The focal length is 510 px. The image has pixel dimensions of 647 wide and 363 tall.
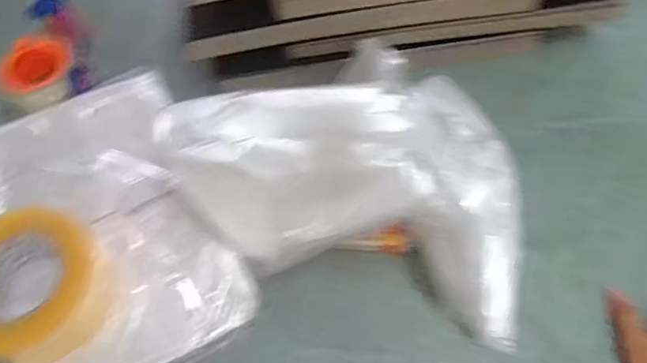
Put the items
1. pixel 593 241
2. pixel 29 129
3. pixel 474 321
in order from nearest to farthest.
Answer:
pixel 474 321, pixel 593 241, pixel 29 129

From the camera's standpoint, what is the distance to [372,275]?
48.7 cm

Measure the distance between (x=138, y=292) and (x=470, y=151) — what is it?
34.1 centimetres

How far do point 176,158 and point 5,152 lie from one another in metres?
0.22

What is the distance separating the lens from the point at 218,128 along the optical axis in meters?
0.46

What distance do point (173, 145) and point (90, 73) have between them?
19.9 cm

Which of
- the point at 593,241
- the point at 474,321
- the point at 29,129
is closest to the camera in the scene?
the point at 474,321

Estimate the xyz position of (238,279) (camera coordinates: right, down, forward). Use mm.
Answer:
(-80, 93, 483)

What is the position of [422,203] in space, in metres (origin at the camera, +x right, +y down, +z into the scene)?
(0.075, 0.017, 0.392)

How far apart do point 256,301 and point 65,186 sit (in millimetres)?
234

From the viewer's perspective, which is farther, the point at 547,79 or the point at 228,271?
the point at 547,79

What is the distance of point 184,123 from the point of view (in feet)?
1.51

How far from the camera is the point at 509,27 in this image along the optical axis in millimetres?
567

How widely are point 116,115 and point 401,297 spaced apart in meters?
0.36

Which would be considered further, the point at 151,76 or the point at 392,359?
the point at 151,76

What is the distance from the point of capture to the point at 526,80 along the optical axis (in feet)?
1.97

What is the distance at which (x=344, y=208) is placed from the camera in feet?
1.38

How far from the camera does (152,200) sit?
0.53 meters

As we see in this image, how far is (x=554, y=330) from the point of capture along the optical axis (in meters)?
0.46

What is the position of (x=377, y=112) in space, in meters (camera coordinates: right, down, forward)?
(0.046, -0.059, 0.440)

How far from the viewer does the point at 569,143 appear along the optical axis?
56.1 centimetres

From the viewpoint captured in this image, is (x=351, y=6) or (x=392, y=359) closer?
(x=392, y=359)

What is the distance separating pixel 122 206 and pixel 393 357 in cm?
30.6
